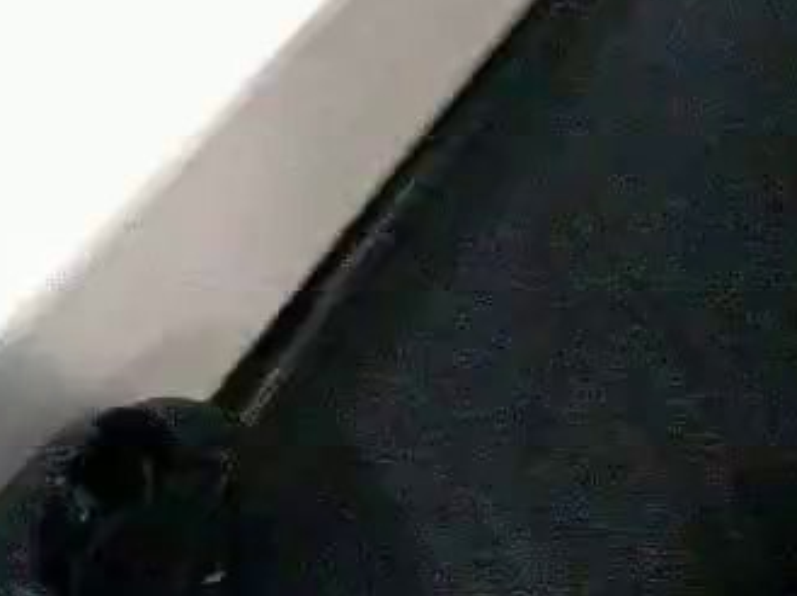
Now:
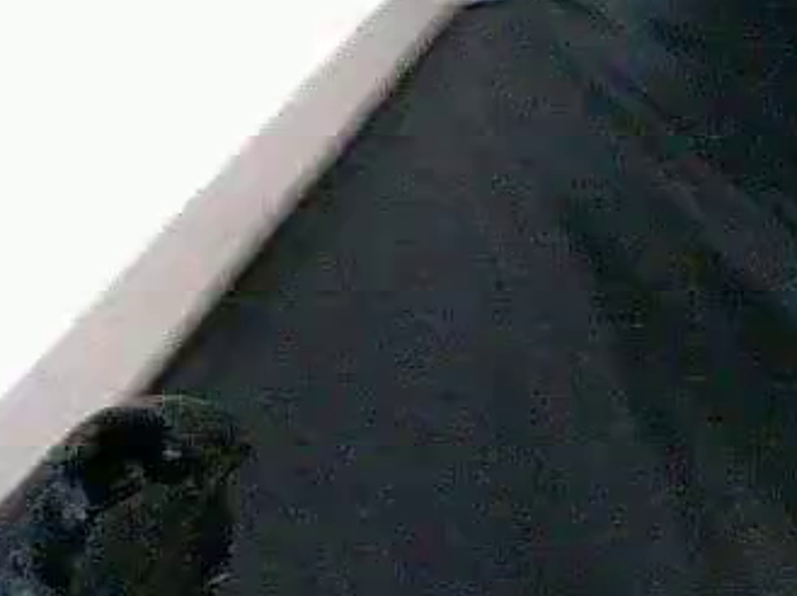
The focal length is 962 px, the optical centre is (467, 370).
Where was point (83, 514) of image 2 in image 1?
on the gripper
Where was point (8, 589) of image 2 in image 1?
on the gripper
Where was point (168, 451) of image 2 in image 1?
on the gripper
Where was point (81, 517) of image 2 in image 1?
on the gripper
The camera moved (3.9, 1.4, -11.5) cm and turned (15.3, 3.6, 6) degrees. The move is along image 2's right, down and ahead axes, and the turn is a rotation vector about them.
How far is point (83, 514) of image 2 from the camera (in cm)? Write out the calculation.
Match in image 1: it moves with the camera, so can't triangulate
Estimated depth ≈ 7.7 cm
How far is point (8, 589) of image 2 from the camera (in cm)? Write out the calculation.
Match in image 1: it moves with the camera, so can't triangulate
Estimated depth ≈ 6.9 cm
